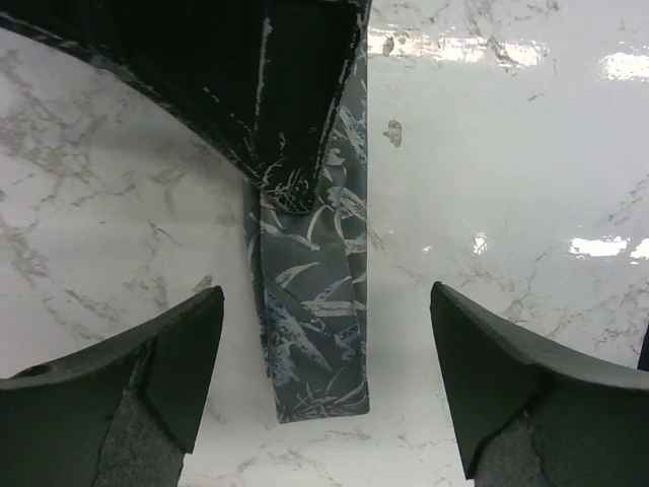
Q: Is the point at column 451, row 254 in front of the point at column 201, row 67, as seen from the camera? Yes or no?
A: No
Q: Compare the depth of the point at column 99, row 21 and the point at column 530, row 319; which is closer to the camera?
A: Looks like the point at column 99, row 21.
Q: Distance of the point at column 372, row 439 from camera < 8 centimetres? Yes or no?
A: No
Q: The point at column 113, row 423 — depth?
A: 7.3 centimetres from the camera.
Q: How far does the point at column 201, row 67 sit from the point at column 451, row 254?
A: Looks like 12.7 centimetres.
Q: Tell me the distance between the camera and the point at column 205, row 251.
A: That's 16.9 centimetres.
